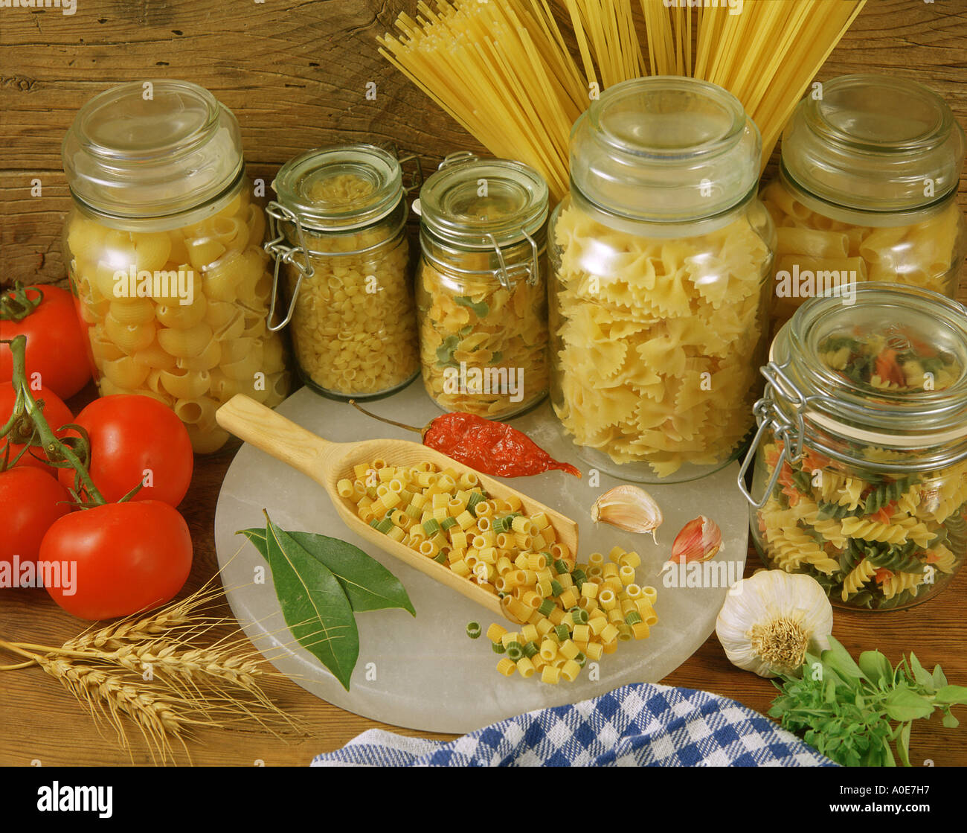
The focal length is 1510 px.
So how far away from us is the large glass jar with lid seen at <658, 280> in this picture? 706 millimeters
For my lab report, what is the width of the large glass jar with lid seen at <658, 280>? 101 millimeters
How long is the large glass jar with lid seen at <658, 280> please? 191 millimeters
